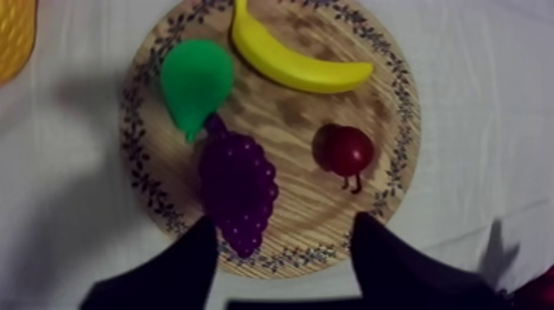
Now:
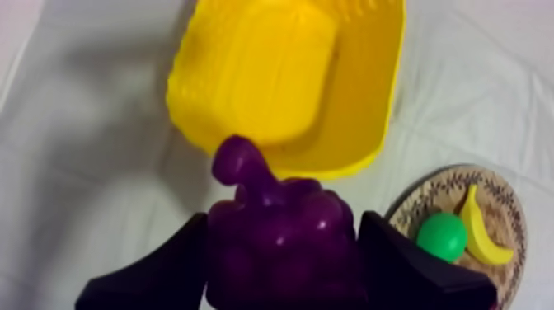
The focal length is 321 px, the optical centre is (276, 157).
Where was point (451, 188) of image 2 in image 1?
[205, 14]
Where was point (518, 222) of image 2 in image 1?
[364, 25]
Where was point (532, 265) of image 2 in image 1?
[436, 82]
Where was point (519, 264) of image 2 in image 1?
[403, 83]
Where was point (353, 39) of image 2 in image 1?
out of view
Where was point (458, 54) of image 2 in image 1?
out of view
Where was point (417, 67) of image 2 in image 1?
out of view
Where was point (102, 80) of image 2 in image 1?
out of view
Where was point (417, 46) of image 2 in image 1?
out of view
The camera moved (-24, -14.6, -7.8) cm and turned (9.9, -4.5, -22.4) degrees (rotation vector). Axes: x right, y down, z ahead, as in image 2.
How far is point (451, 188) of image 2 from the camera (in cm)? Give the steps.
Match in image 1: (205, 14)
Lens distortion: too large to triangulate
Depth ≈ 39.4 cm
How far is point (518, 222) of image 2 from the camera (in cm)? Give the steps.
Match in image 1: (364, 25)
Lens distortion: too large to triangulate
Depth ≈ 41.0 cm
